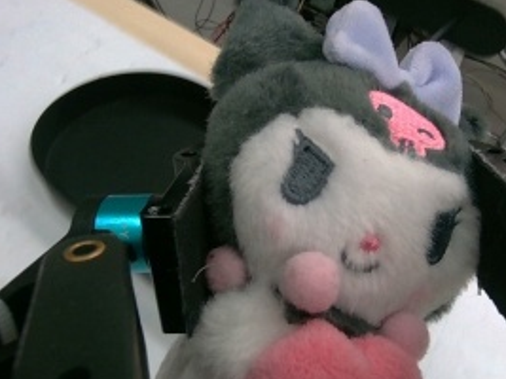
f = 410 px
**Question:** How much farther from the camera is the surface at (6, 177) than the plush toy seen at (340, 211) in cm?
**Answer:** roughly 25.5 cm

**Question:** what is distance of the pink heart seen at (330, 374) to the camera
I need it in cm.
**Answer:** roughly 6.5 cm

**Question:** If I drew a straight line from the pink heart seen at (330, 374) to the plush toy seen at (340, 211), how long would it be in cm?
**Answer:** roughly 3.0 cm

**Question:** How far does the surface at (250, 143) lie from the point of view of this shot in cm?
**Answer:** roughly 8.8 cm

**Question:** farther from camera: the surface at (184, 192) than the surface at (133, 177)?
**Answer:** no

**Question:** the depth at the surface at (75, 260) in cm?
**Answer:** roughly 7.2 cm

